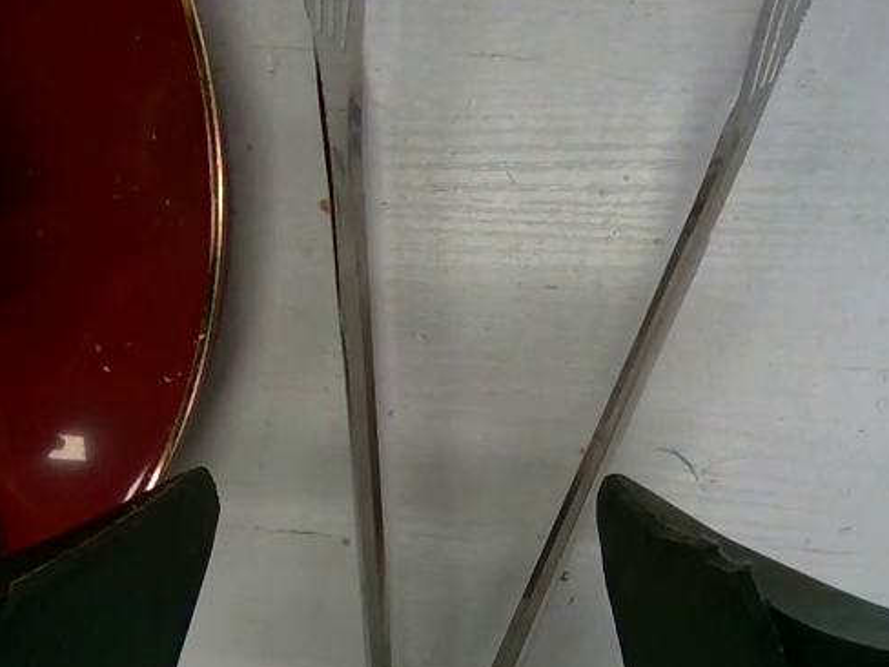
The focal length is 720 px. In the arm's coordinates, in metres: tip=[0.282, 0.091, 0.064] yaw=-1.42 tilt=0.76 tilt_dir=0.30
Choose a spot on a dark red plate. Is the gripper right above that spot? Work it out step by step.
Dark red plate: at (39, 99)
Spot straight below the gripper: (438, 444)
Error right in the picture ≈ -0.112 m
Error up in the picture ≈ 0.094 m
Picture right, in the arm's axes = (cos(yaw), sin(yaw)) = (cos(-1.42), sin(-1.42)) = (0.150, -0.989)
Picture up, in the arm's axes = (-sin(yaw), cos(yaw)) = (0.989, 0.150)
Move = error right * picture right + error up * picture up = -0.112 * (0.150, -0.989) + 0.094 * (0.989, 0.150) = (0.076, 0.125) m
Goal = tip + move = (0.282, 0.091) + (0.076, 0.125) = (0.358, 0.216) m
Distance to move = sqrt(0.076^2 + 0.125^2) = 0.146 m
Lined up (within 0.02 m)? 0.146 >= 0.02, so no
